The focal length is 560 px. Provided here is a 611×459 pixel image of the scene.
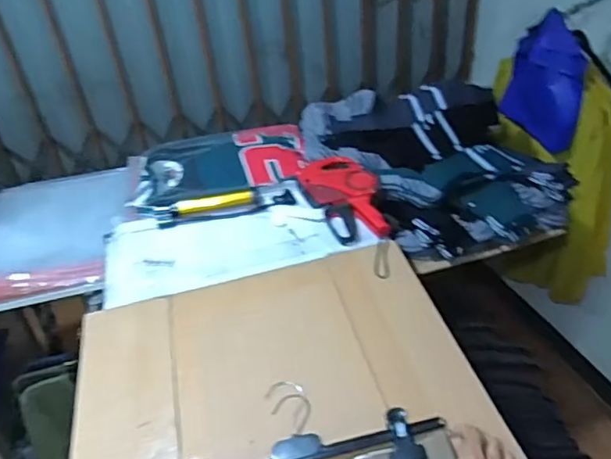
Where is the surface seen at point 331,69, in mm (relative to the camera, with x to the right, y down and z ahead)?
(104, -623, 2156)

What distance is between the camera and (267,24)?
2.005 m

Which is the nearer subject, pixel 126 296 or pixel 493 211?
pixel 126 296

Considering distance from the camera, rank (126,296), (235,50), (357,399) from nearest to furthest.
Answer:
(357,399) → (126,296) → (235,50)

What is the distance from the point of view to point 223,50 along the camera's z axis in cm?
201.7

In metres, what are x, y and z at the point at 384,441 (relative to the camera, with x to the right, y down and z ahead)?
(0.091, 0.242, 0.653)

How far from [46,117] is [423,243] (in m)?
1.554

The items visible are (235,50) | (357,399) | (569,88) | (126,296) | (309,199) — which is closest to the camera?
(357,399)

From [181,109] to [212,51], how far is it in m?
0.239

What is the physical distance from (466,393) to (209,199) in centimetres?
59.5

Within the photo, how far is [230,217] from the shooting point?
1.048 metres

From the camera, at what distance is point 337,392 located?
2.397 feet

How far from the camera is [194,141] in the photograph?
1295 millimetres

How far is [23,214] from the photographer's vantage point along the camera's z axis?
1317 mm

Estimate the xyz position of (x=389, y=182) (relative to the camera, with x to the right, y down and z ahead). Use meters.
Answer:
(0.170, -0.095, 1.118)

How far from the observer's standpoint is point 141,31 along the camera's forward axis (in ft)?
6.348

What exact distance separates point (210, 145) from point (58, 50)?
1.016 meters

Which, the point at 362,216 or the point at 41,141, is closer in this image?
the point at 362,216

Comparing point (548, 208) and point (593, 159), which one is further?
point (593, 159)

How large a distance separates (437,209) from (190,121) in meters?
1.194

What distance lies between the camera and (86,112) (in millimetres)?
2025

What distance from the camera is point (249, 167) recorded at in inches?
45.60

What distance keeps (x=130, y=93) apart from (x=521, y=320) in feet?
5.344
